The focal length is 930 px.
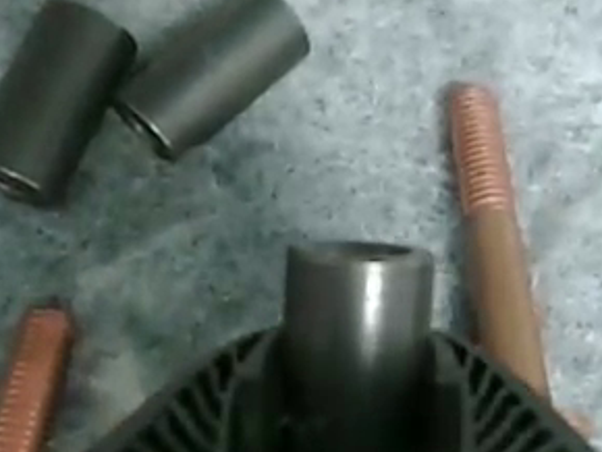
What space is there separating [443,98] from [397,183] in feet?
0.066

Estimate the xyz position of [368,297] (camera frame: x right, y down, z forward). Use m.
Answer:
(0.008, 0.009, 0.116)

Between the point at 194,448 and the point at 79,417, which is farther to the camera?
the point at 79,417

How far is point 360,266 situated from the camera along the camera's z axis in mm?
116

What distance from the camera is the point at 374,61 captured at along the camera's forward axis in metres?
0.181

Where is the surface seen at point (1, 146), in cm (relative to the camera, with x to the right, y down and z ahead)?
(-4.9, -1.3, 16.1)

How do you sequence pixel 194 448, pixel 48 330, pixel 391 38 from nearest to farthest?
pixel 194 448 < pixel 48 330 < pixel 391 38

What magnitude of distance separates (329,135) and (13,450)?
75mm

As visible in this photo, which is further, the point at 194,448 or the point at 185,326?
the point at 185,326

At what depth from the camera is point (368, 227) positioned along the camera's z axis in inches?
6.71

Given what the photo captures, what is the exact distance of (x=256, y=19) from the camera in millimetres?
168

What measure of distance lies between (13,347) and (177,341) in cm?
2.6

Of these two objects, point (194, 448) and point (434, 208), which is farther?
point (434, 208)

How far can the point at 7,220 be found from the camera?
17.0 cm

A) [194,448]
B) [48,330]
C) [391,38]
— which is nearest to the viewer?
[194,448]

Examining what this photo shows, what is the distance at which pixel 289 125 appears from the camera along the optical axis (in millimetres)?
176

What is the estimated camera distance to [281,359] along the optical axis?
0.404 feet

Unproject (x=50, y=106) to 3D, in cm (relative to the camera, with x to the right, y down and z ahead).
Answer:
(-4.2, -2.0, 16.3)

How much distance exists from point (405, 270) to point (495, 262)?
0.149 ft

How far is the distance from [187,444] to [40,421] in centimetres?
5.9

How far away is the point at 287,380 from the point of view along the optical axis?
0.399 feet

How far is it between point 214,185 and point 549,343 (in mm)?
67

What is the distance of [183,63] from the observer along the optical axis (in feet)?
0.540
